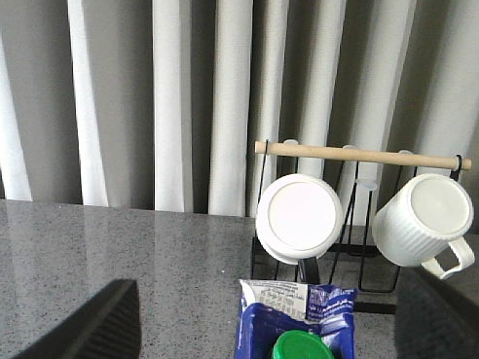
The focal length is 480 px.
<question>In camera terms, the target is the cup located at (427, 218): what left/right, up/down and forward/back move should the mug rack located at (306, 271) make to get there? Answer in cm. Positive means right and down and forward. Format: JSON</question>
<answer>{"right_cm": 12.3, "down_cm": -5.5, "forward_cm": -0.3}</answer>
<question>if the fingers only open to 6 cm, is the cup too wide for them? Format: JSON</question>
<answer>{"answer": true}</answer>
